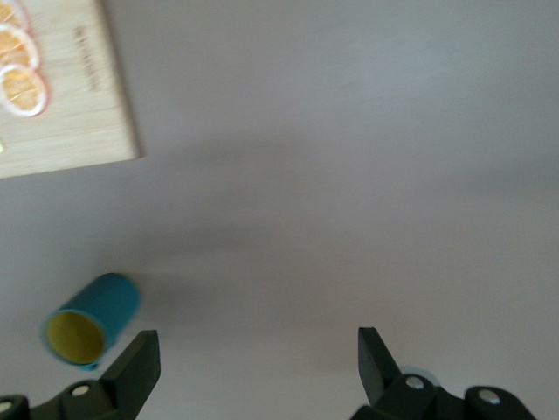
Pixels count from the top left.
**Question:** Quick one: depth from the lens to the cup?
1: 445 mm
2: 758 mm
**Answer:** 1

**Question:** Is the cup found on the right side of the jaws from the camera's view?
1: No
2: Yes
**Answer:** 1

